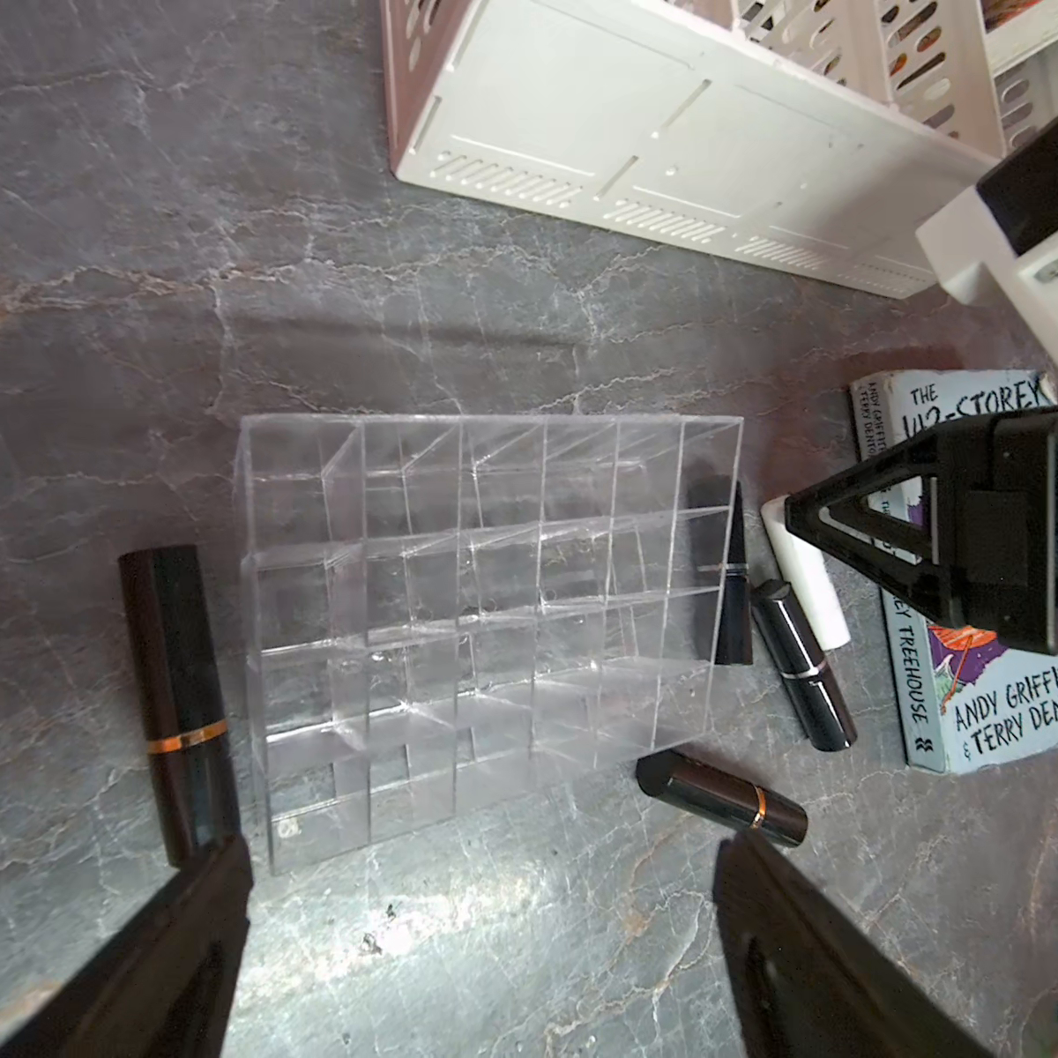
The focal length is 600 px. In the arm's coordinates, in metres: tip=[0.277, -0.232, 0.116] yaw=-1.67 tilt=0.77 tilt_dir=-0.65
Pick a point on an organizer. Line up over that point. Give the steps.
Organizer: pixel (467, 622)
Going straight down, the gripper lands at: (334, 748)
Error right in the image ≈ 0.046 m
Error up in the image ≈ 0.037 m
Image right, in the arm's axes = (cos(yaw), sin(yaw)) = (cos(-1.67), sin(-1.67)) = (-0.099, -0.995)
Image up, in the arm's axes = (-sin(yaw), cos(yaw)) = (0.995, -0.099)
Move = error right * image right + error up * image up = 0.046 * (-0.099, -0.995) + 0.037 * (0.995, -0.099) = (0.032, -0.049) m
Goal = tip + move = (0.277, -0.232) + (0.032, -0.049) = (0.309, -0.281) m
Length of the move = sqrt(0.032^2 + (-0.049)^2) = 0.059 m
Lined up already (within 0.02 m)? 0.059 >= 0.02, so no
